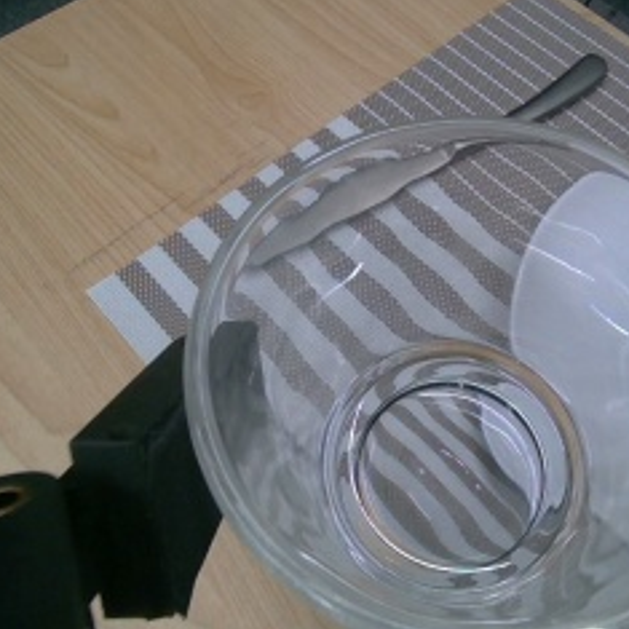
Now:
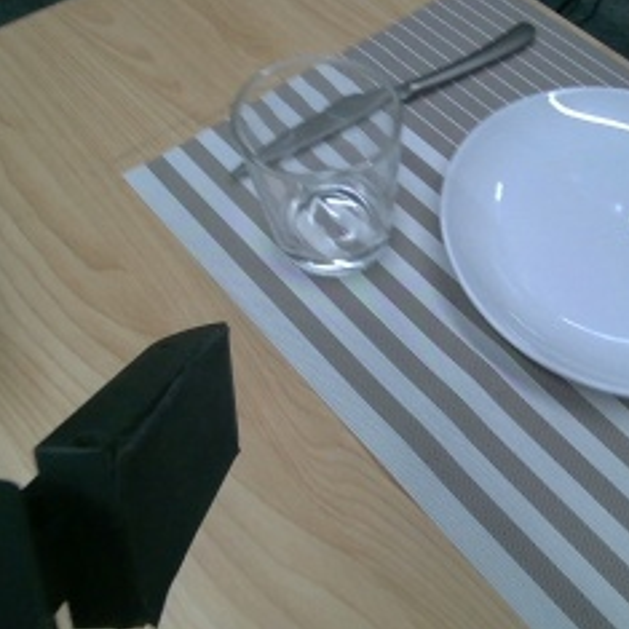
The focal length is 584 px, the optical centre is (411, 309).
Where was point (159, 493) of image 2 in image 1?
on the gripper
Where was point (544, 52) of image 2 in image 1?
[616, 92]
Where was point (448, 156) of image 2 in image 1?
[514, 247]
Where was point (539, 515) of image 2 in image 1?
out of view
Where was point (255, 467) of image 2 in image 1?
out of view
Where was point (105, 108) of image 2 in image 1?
[61, 190]
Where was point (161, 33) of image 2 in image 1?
[131, 79]
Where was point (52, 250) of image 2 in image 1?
out of view
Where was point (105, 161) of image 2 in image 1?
[63, 269]
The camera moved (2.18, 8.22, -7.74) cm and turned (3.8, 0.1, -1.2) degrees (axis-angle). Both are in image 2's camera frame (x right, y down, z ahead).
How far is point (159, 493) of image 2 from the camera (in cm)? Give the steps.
Same point in image 1: it moves with the camera, so can't triangulate
Estimated depth ≈ 7.0 cm
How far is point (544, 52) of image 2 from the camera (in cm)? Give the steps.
Same point in image 1: (616, 92)
Lens distortion: small
With the camera's turn undone = (616, 92) rotated by (-3.8, -0.1, 1.2) degrees = (614, 139)
Shift in y = 139 - 52 = 87 px
Pixels from centre = 139 - 309 = -170 px
Depth = (focal length * move down - pixels from centre * move ahead) / shift = (584 * 8.22 - (-170) * (-7.74)) / 87 = (4800.48 - 1315.8) / 87 = 3484.68 / 87 = 40.1 cm
